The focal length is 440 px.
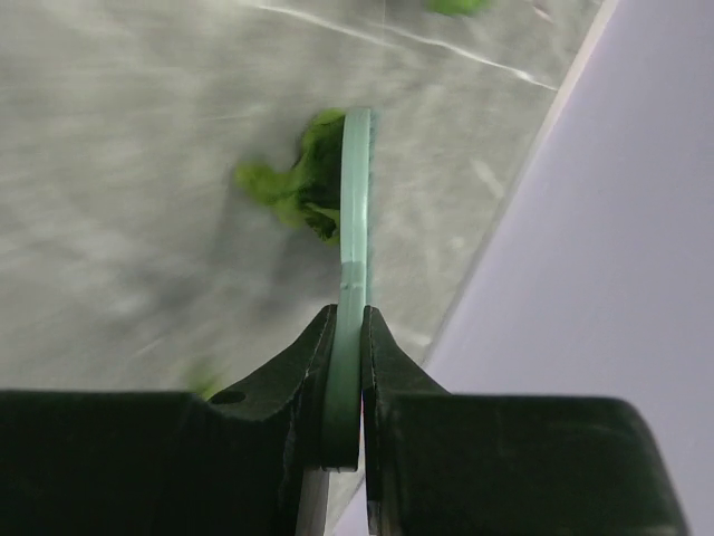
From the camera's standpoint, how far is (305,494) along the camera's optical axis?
0.216 ft

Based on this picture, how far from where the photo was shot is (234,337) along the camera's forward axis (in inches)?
10.72

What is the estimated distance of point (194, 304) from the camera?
24.3cm

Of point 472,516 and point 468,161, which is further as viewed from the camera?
point 468,161

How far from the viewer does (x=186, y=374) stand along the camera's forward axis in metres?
0.264

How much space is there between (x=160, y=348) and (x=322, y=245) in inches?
4.39

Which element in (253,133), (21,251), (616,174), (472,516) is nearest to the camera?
(472,516)

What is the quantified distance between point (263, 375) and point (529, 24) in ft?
0.996

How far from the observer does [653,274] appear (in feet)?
1.085

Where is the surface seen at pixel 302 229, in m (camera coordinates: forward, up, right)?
(0.262, 0.021, -0.037)

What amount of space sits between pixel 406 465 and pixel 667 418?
1.215 ft

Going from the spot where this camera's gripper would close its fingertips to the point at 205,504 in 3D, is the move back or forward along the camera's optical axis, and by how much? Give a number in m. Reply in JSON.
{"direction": "back", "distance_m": 0.114}

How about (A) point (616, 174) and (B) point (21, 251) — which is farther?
(A) point (616, 174)

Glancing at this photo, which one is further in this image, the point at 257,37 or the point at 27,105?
the point at 257,37

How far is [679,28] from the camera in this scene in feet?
1.092

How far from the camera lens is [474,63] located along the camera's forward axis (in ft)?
0.918

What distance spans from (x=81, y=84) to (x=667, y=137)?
379 mm

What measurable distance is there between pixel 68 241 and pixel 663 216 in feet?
1.256

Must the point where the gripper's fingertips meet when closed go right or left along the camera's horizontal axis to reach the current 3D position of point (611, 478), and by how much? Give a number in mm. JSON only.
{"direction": "right", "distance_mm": 22}

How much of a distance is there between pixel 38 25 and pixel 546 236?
1.219 ft

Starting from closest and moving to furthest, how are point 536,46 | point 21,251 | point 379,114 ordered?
1. point 21,251
2. point 379,114
3. point 536,46

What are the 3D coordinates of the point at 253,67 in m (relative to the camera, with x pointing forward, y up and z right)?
(0.200, 0.091, -0.051)

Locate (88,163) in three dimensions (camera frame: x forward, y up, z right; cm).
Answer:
(18.0, 4.2, -11.4)

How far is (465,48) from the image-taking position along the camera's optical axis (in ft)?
0.884

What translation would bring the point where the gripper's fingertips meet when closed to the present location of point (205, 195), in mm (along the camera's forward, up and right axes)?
(68, 53, -74)

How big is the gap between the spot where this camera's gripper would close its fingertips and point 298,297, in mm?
144

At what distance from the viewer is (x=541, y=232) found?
1.303 ft
